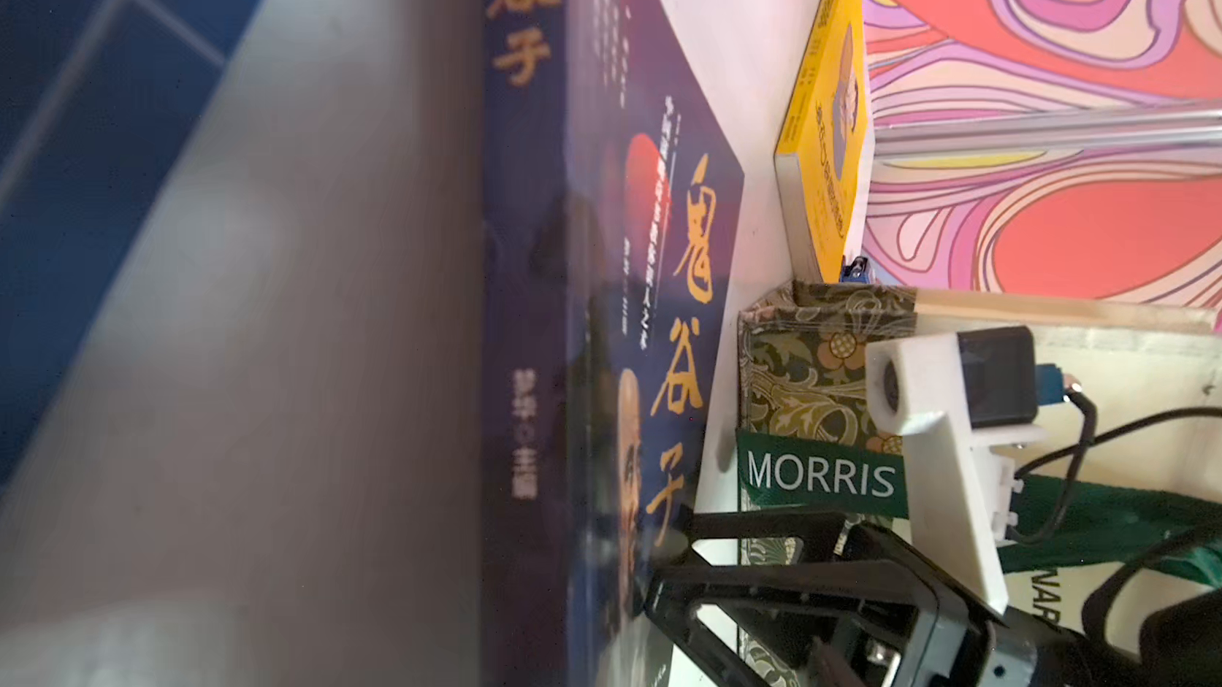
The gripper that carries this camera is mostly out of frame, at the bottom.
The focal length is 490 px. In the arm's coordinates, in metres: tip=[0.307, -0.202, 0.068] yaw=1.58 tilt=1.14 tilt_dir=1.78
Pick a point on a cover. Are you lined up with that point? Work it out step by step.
Cover: pixel (647, 213)
Going straight down, the gripper lands at: (469, 597)
Gap right in the picture ≈ 0.058 m
Gap up in the picture ≈ 0.082 m
Picture right, in the arm's axes = (cos(yaw), sin(yaw)) = (cos(1.58), sin(1.58)) = (-0.009, 1.000)
Picture up, in the arm's axes = (-sin(yaw), cos(yaw)) = (-1.000, -0.009)
Move = gap right * picture right + gap up * picture up = 0.058 * (-0.009, 1.000) + 0.082 * (-1.000, -0.009) = (-0.083, 0.057) m
Target = tip + move = (0.307, -0.202) + (-0.083, 0.057) = (0.224, -0.145) m
Distance to move = sqrt((-0.083)^2 + 0.057^2) = 0.101 m
Lined up (within 0.02 m)? 0.101 >= 0.02, so no
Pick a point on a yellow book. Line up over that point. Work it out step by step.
Yellow book: pixel (822, 143)
Going straight down, the gripper lands at: (469, 597)
Gap right in the picture ≈ 0.304 m
Gap up in the picture ≈ 0.135 m
Picture right, in the arm's axes = (cos(yaw), sin(yaw)) = (cos(1.58), sin(1.58)) = (-0.009, 1.000)
Picture up, in the arm's axes = (-sin(yaw), cos(yaw)) = (-1.000, -0.009)
Move = gap right * picture right + gap up * picture up = 0.304 * (-0.009, 1.000) + 0.135 * (-1.000, -0.009) = (-0.138, 0.303) m
Target = tip + move = (0.307, -0.202) + (-0.138, 0.303) = (0.169, 0.101) m
Distance to move = sqrt((-0.138)^2 + 0.303^2) = 0.333 m
Already lined up (within 0.02 m)? 0.333 >= 0.02, so no
